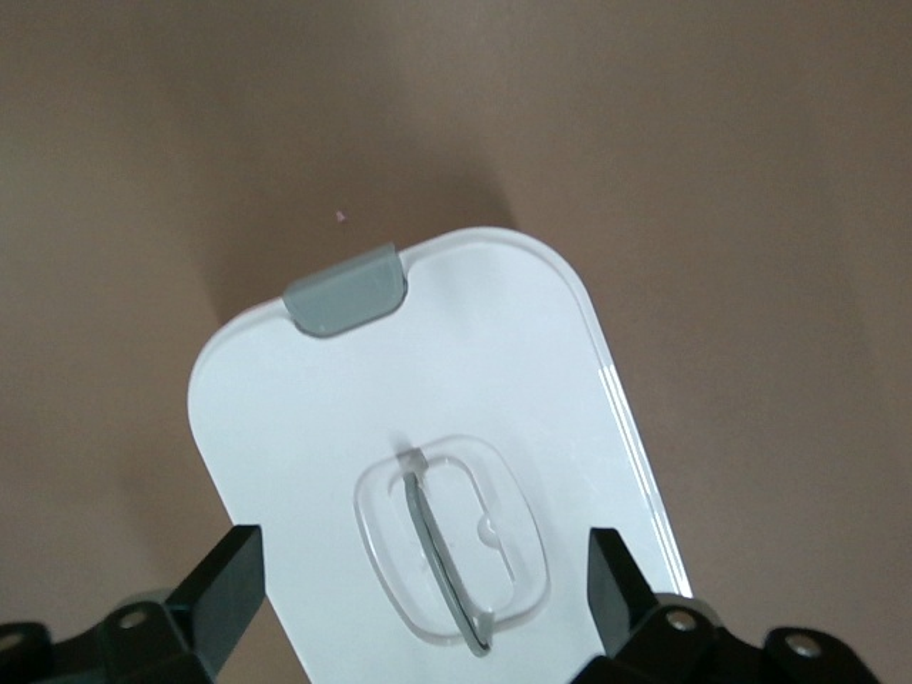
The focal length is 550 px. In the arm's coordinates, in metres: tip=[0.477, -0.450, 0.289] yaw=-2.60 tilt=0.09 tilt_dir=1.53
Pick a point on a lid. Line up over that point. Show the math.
Lid: pixel (419, 426)
Going straight down, the gripper lands at: (454, 421)
Error right in the picture ≈ -0.018 m
Error up in the picture ≈ -0.003 m
Picture right, in the arm's axes = (cos(yaw), sin(yaw)) = (cos(-2.60), sin(-2.60)) = (-0.857, -0.516)
Picture up, in the arm's axes = (-sin(yaw), cos(yaw)) = (0.516, -0.857)
Move = error right × picture right + error up × picture up = -0.018 × (-0.857, -0.516) + (-0.003) × (0.516, -0.857) = (0.014, 0.012) m
Goal = tip + move = (0.477, -0.450) + (0.014, 0.012) = (0.491, -0.438) m
Length of the move = √(0.014² + 0.012²) = 0.018 m
Lined up before the move (within 0.02 m)? 0.018 < 0.02, so yes
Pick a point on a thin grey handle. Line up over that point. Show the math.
Thin grey handle: pixel (476, 623)
Going straight down, the gripper lands at: (454, 421)
Error right in the picture ≈ 0.010 m
Error up in the picture ≈ -0.118 m
Picture right, in the arm's axes = (cos(yaw), sin(yaw)) = (cos(-2.60), sin(-2.60)) = (-0.857, -0.516)
Picture up, in the arm's axes = (-sin(yaw), cos(yaw)) = (0.516, -0.857)
Move = error right × picture right + error up × picture up = 0.010 × (-0.857, -0.516) + (-0.118) × (0.516, -0.857) = (-0.069, 0.096) m
Goal = tip + move = (0.477, -0.450) + (-0.069, 0.096) = (0.408, -0.354) m
Length of the move = √((-0.069)² + 0.096²) = 0.118 m
Lined up before the move (within 0.02 m)? 0.118 ≥ 0.02, so no
